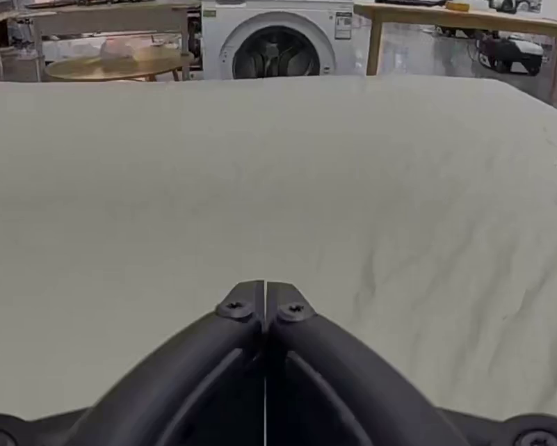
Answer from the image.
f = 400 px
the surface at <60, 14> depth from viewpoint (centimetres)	131.0
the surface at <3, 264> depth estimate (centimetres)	36.2
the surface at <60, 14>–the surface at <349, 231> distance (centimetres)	155.4
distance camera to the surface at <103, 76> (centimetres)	152.0
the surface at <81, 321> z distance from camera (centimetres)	32.3
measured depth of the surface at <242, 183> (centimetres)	52.9
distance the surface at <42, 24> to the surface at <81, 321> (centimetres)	162.3
